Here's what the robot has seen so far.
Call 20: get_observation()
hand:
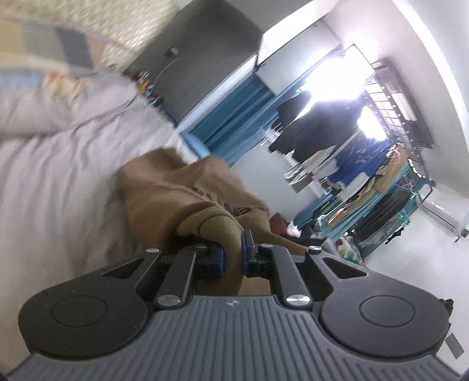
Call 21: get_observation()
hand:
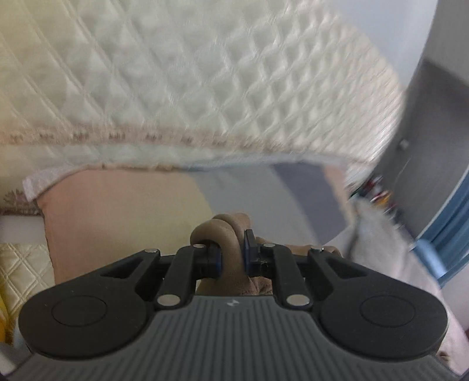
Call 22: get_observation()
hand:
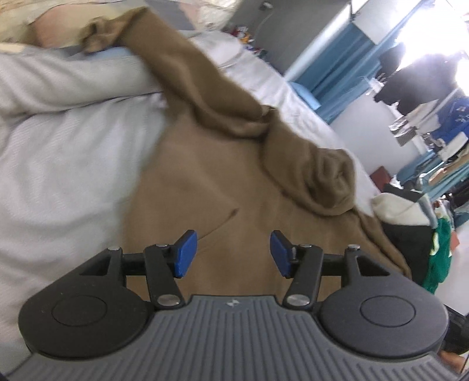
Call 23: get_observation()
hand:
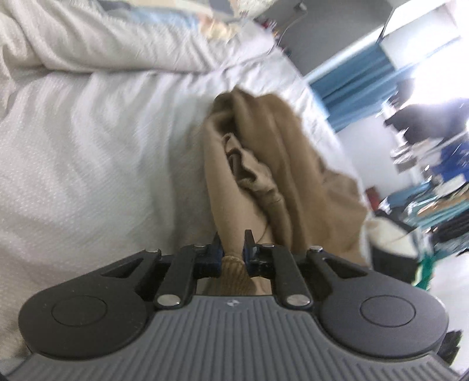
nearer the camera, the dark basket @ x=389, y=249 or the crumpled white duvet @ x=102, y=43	The crumpled white duvet
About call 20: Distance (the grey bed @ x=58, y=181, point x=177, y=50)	56.3 in
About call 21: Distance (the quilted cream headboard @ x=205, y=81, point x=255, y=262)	10.9 in
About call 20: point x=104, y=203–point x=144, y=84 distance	46.5 in
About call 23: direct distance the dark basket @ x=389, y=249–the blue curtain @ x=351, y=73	74.4 in
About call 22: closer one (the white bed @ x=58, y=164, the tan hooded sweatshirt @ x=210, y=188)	The white bed
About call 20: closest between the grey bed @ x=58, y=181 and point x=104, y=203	The grey bed @ x=58, y=181
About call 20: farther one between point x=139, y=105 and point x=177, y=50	Point x=177, y=50
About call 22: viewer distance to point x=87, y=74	11.1 in
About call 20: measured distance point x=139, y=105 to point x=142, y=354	37.3 in
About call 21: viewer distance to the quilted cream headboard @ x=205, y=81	11.6 in
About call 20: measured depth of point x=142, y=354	1.5 in
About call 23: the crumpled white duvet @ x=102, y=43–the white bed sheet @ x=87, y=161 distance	6.8 in
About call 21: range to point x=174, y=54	9.7 in
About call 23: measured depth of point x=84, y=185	8.1 in
